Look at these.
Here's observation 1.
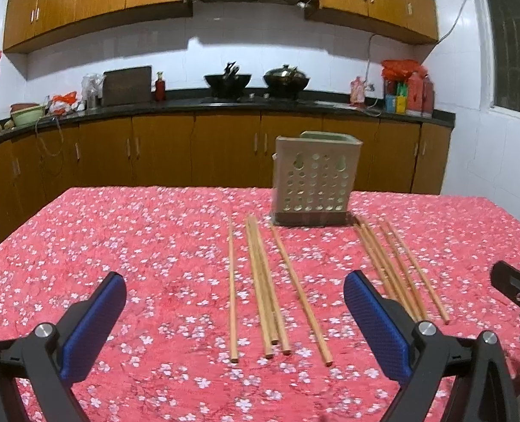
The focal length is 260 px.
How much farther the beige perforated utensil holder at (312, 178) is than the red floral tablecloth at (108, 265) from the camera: 9.7 centimetres.
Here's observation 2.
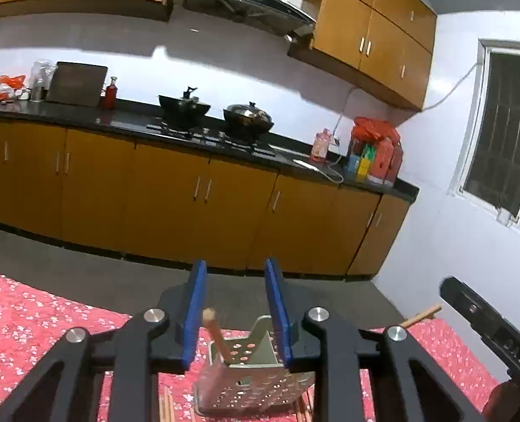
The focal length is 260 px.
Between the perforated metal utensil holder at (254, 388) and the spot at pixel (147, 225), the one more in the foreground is the perforated metal utensil holder at (254, 388).
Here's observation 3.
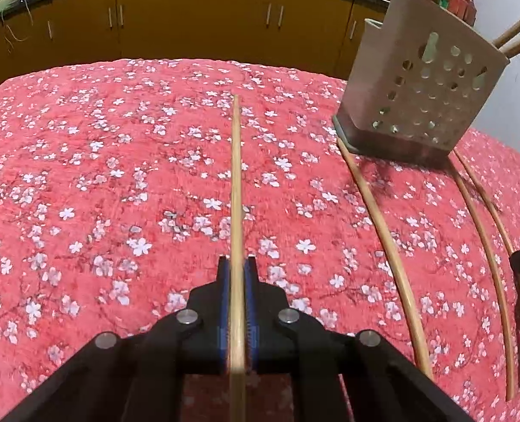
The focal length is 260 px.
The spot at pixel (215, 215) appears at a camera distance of 15.0 centimetres.
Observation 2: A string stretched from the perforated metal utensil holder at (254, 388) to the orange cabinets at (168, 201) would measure 117.6 centimetres.
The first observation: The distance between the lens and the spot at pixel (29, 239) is 31.4 centimetres.
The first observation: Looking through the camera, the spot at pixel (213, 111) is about 138.4 centimetres away.
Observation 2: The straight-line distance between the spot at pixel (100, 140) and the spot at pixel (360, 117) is 191.3 centimetres.
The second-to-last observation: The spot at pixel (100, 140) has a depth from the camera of 105.9 centimetres.
